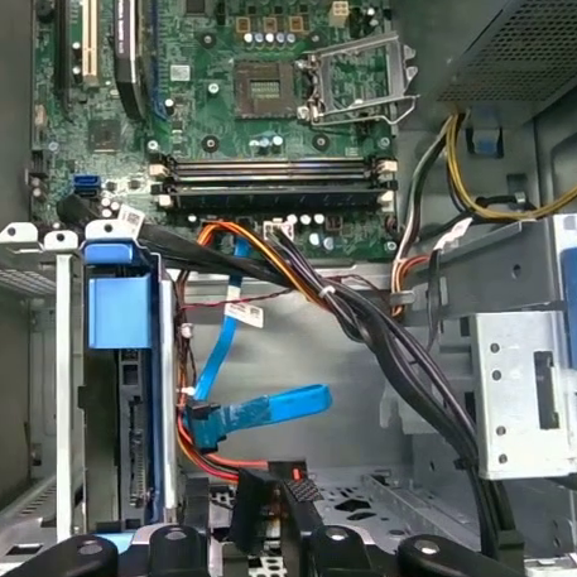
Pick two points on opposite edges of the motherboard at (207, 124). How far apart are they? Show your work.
True size ≈ 24.3 cm
Endpoints: (33, 117), (393, 132)
Size in the image = sqrt((393 - 33)^2 + (132 - 117)^2) = 360 px
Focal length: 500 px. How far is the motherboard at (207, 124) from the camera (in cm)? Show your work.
Distance = focal length * true size / size in the image = 500 * 24.3 / 360 = 33.8 cm
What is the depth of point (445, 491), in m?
0.286
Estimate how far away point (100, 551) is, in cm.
10.7
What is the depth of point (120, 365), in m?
0.188
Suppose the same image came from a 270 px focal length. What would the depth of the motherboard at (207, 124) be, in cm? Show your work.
Distance = focal length * true size / size in the image = 270 * 24.3 / 360 = 18.2 cm
